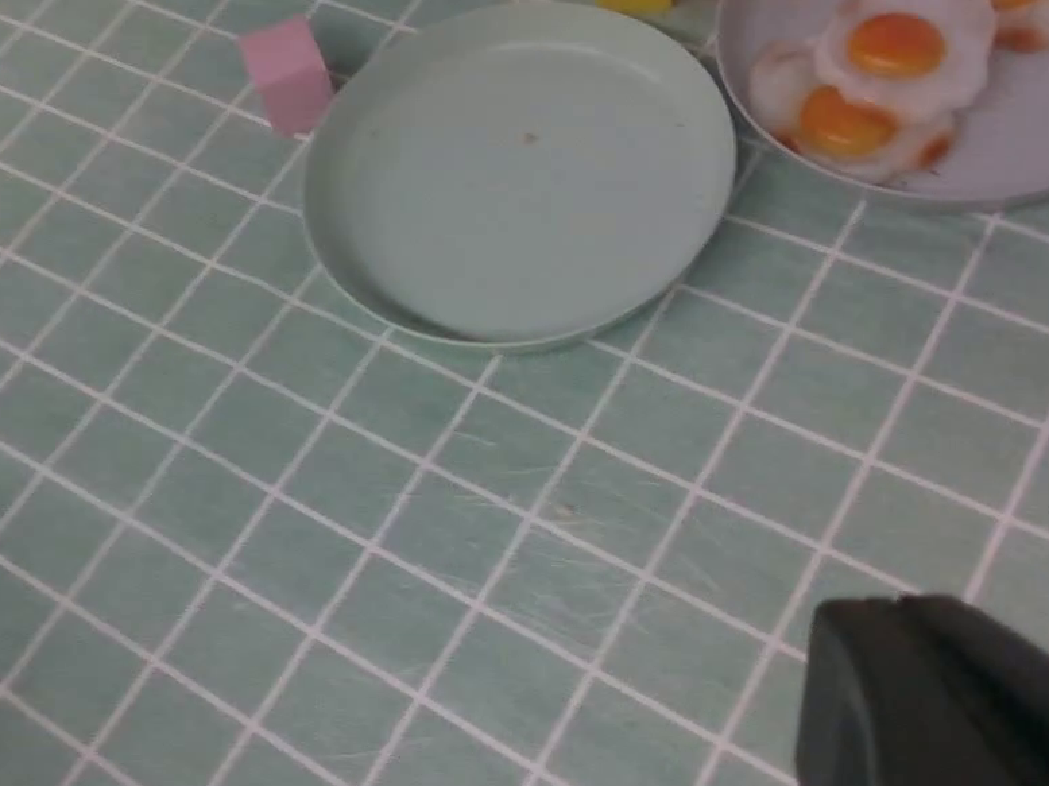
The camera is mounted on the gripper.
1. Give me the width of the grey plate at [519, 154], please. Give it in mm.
In reality, the grey plate at [519, 154] is 191 millimetres wide.
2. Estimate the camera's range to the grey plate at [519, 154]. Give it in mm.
In this image, the depth of the grey plate at [519, 154] is roughly 564 millimetres.
